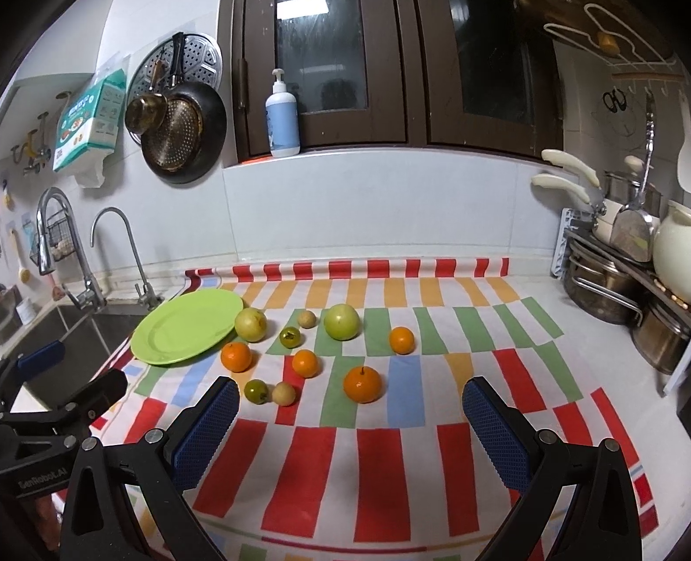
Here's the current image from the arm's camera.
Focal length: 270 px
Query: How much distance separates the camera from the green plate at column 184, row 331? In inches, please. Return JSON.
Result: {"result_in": 15.9}
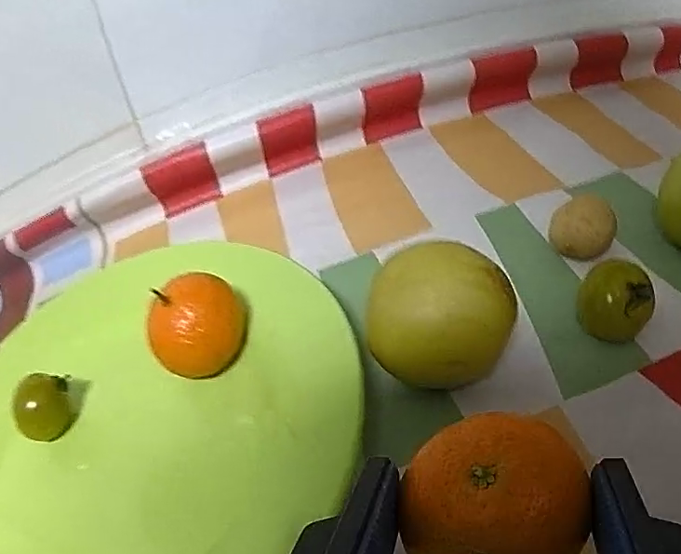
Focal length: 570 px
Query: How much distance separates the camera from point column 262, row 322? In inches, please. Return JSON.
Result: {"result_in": 9.1}
